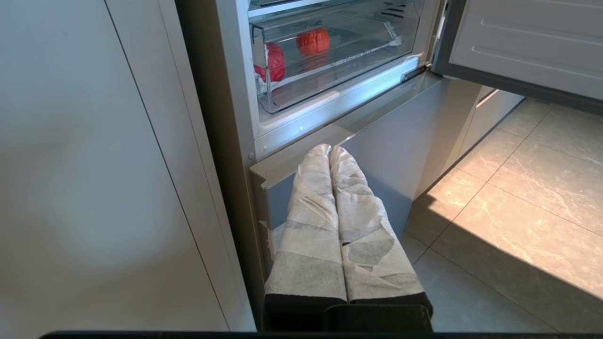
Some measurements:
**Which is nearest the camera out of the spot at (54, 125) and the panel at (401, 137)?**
spot at (54, 125)

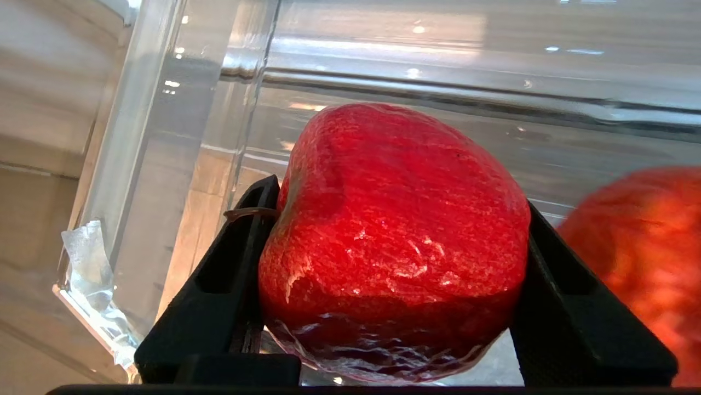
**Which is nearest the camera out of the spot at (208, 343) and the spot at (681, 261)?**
spot at (208, 343)

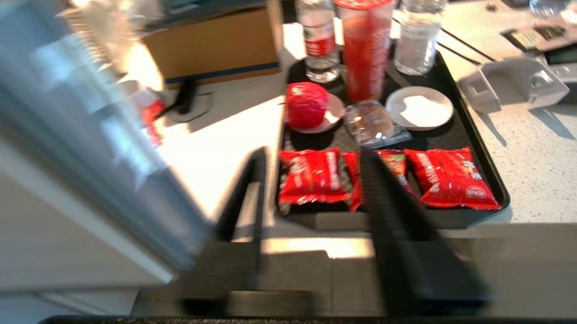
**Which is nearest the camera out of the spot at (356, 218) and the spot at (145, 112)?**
spot at (356, 218)

